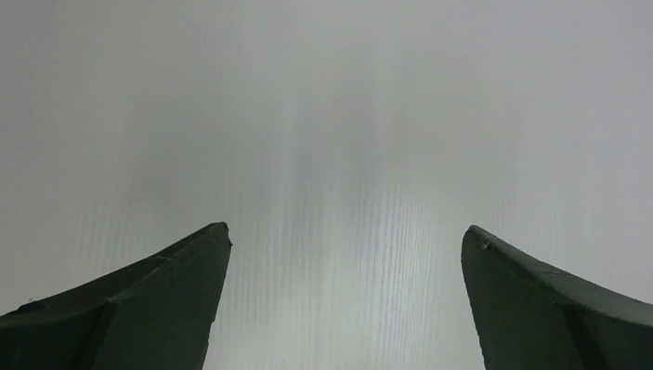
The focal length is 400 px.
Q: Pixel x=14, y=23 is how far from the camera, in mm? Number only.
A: 234
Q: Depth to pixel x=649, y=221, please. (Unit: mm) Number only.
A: 327
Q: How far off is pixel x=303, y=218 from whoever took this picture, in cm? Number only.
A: 26.7
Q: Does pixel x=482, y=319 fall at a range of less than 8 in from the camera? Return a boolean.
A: true
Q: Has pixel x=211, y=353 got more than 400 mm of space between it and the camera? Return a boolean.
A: false
